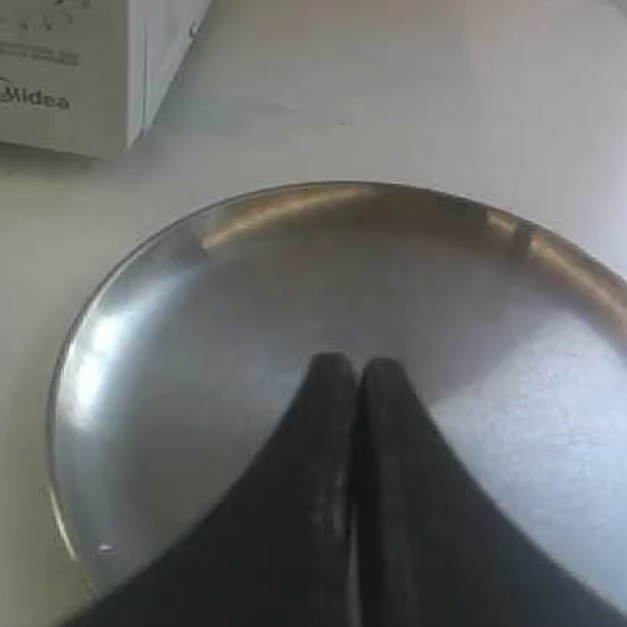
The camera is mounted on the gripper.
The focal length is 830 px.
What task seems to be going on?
The gripper is over an empty metal plate, perhaps about to pick it up or having just put something down, but the photo doesn't make clear which.
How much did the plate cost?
The photo doesn't show what the plate cost, so I can't tell.
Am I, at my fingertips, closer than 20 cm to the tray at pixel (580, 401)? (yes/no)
No.
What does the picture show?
A dark two-fingered gripper is held over an empty, shiny round metal plate on a pale surface, with part of a light-coloured Midea-branded item at the top left.
